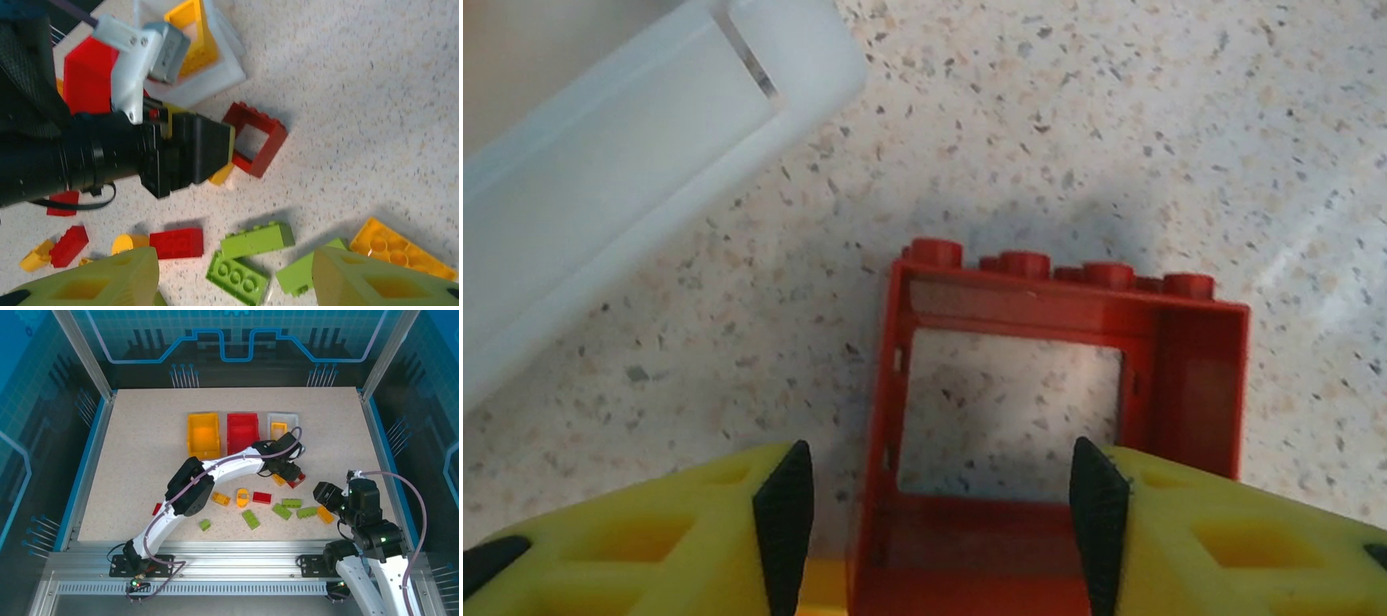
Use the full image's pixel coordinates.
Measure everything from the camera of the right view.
Sideways adjustment for the red frame brick at pixel x=1064, y=407? Round it. Say it as you would aloud. -> right one inch
